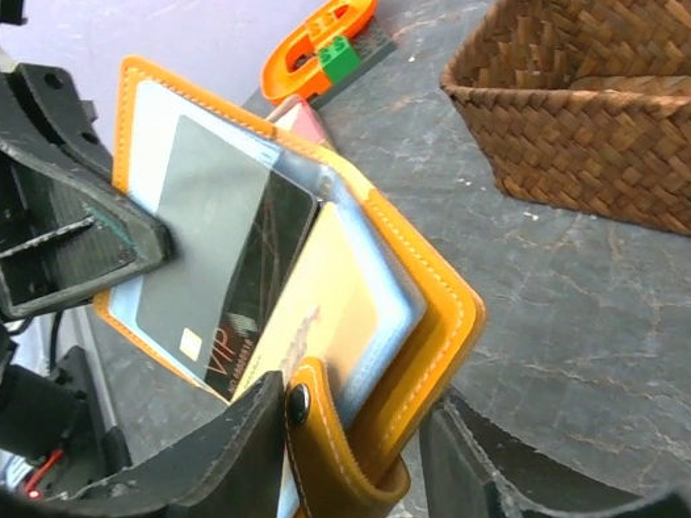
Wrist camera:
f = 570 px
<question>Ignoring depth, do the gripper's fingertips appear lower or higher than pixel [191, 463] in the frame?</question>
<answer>Higher</answer>
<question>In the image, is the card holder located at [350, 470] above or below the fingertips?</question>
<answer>Below</answer>
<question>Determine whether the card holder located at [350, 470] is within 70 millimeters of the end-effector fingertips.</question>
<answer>Yes</answer>
